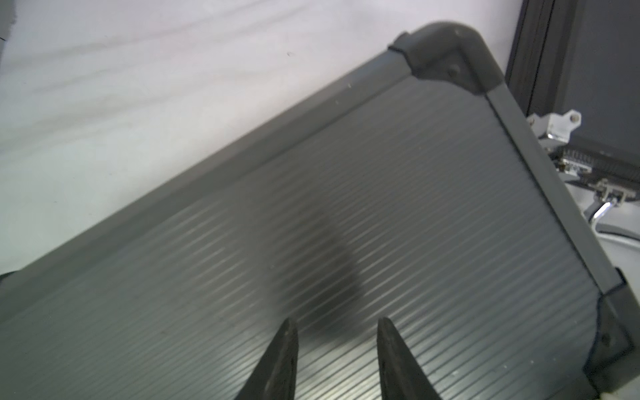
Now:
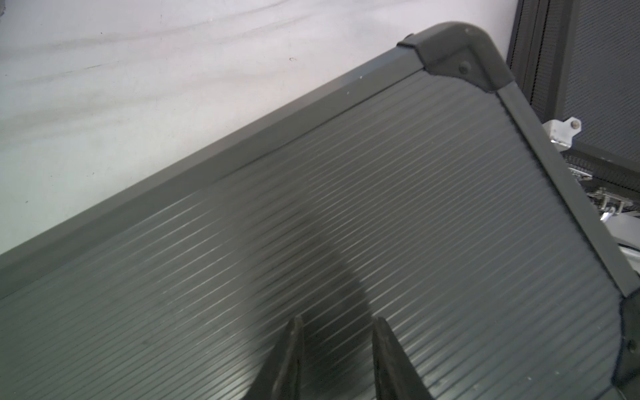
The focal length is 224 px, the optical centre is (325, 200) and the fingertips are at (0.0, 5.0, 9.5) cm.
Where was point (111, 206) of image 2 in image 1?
[132, 213]
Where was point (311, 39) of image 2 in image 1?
[309, 32]
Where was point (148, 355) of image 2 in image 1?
[167, 343]
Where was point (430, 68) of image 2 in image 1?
[419, 72]
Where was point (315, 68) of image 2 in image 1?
[312, 62]
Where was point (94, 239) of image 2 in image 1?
[116, 243]
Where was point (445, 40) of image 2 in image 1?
[434, 43]
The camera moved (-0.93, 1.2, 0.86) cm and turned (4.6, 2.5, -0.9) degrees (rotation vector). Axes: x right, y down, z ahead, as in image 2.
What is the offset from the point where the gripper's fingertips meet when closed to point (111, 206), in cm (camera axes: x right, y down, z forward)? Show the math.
Match in image 1: (132, 213)
Lens distortion: small
Corrected for the turn = (132, 213) rotated by (-4.6, -2.5, 0.9) degrees = (112, 229)
Disparity in y = 229 - 206 = 23 px
Pixels from centre = 229 - 200 = 29 px
Depth = (focal length * move down - pixels from centre * move ahead) / disparity = (224 * 1.2 - 29 * 0.86) / 23 = (268.8 - 24.94) / 23 = 243.86 / 23 = 10.6 cm
Right of the camera = (x - centre x) * depth / focal length = (111 - 325) * 10.6 / 224 = -10.1 cm
Down from the camera = (y - centre y) * depth / focal length = (206 - 200) * 10.6 / 224 = 0.3 cm
From the fingertips = (right, down, depth) - fingertips = (-10.1, 0.3, 10.6) - (0.0, 5.0, 9.5) = (-10.1, -4.7, 1.1) cm
Between the fingers? no
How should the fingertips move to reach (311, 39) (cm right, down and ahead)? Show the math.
Match in image 1: (309, 32)
Lens distortion: small
Corrected for the turn = (309, 32) rotated by (-4.6, -2.5, 0.9) degrees = (303, 58)
Disparity in y = 58 - 39 = 19 px
Pixels from centre = 58 - 200 = -142 px
Depth = (focal length * move down - pixels from centre * move ahead) / disparity = (224 * 1.2 - (-142) * 0.86) / 19 = (268.8 - (-122.12)) / 19 = 390.92 / 19 = 20.6 cm
Right of the camera: about -1.2 cm
Down from the camera: about -13.8 cm
From the fingertips = (right, down, depth) - fingertips = (-1.2, -13.8, 20.6) - (0.0, 5.0, 9.5) = (-1.2, -18.8, 11.1) cm
Between the fingers? no
